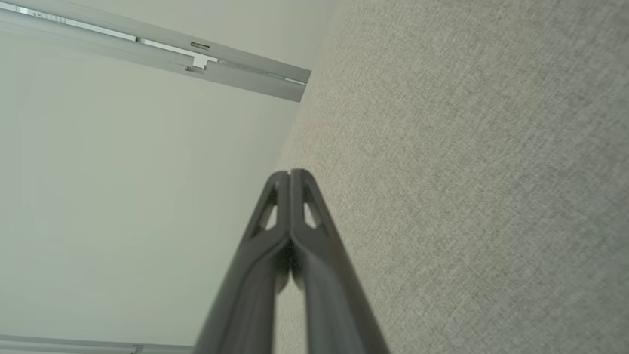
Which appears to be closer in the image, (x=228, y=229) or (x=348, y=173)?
(x=348, y=173)

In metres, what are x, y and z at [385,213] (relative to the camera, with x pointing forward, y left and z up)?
(0.233, -0.043, -0.022)

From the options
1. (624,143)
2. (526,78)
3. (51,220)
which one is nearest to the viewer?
(624,143)

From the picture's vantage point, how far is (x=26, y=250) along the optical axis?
86.2 cm

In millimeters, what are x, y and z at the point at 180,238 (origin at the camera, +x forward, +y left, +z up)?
(953, 345, -162)

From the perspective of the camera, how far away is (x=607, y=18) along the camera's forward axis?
0.137m

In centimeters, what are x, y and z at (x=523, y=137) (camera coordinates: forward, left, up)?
(16.0, -8.6, 1.6)

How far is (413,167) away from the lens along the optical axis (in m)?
0.217

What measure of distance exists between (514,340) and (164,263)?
0.981 m

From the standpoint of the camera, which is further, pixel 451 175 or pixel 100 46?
pixel 100 46

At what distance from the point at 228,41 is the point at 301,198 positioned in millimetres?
674

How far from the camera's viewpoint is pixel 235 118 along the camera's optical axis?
30.77 inches

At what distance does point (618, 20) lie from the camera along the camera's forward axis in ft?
0.437

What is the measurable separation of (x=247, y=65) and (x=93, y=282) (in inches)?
29.14

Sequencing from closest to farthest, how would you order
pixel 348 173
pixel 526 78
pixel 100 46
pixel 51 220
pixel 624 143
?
pixel 624 143 → pixel 526 78 → pixel 348 173 → pixel 100 46 → pixel 51 220

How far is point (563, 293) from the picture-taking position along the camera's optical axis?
14.1 cm

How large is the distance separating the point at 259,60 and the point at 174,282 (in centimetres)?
68.5

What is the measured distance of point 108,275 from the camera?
97.4 cm

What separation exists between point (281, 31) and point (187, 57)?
18.8 centimetres

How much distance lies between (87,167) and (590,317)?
34.08 inches

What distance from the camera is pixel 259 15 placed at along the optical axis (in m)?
0.674

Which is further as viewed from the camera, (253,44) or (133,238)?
(133,238)

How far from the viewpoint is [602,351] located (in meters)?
0.129
